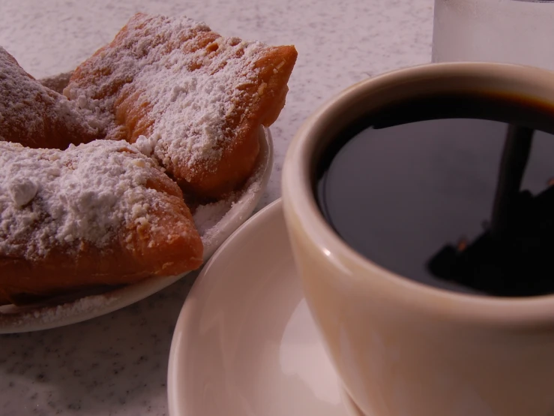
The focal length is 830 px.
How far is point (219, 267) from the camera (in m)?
0.265
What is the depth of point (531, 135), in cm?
23.7
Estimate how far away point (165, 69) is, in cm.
34.6
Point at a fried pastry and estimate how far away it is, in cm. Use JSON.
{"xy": [185, 97], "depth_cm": 32.8}
